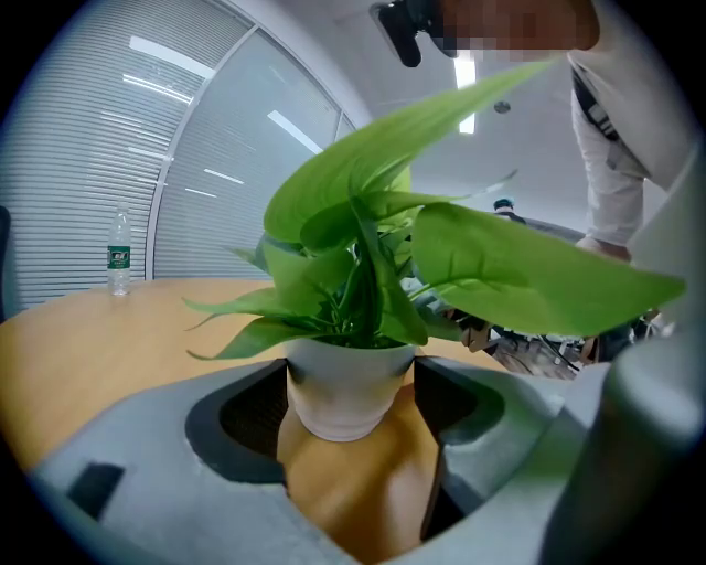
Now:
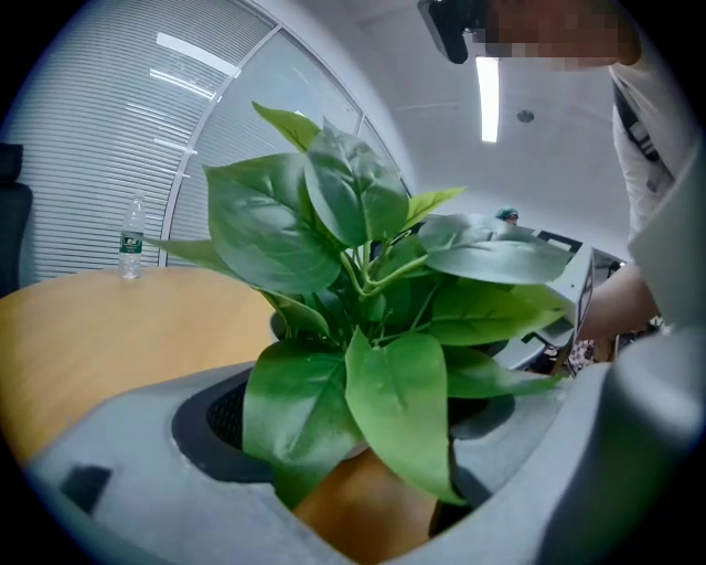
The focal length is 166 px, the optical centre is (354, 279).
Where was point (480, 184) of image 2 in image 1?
[459, 175]
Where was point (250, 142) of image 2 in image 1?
[230, 146]
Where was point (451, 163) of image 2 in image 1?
[430, 156]
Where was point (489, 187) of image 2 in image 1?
[467, 177]
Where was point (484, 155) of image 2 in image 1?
[462, 146]
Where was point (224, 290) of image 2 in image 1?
[218, 298]
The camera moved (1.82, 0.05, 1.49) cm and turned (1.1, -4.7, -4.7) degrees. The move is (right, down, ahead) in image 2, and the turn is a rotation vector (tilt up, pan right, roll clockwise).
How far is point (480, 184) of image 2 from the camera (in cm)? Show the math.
Same point in image 1: (459, 175)
Lens distortion: too large to triangulate
Depth ≈ 242.2 cm
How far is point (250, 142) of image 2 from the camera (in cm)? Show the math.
Same point in image 1: (230, 146)
Lens distortion: too large to triangulate
Depth ≈ 66.8 cm
